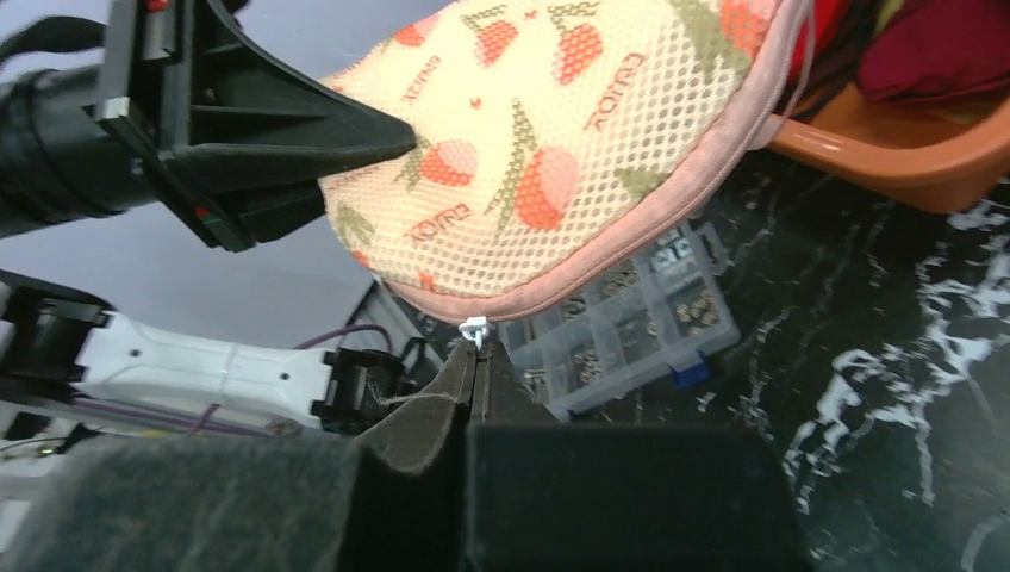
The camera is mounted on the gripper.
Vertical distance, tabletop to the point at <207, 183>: 13.3 in.
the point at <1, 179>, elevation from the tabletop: 15.3 in.
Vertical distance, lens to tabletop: 14.5 in.
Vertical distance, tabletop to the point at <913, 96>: 2.1 in.
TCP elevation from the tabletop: 10.7 in.
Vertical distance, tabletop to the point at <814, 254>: 0.0 in.
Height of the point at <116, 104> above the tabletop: 14.6 in.
